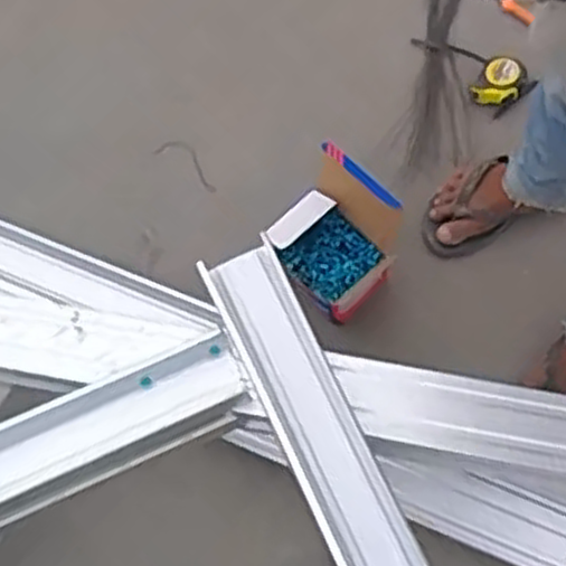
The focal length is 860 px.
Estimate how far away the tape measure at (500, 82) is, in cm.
131.4
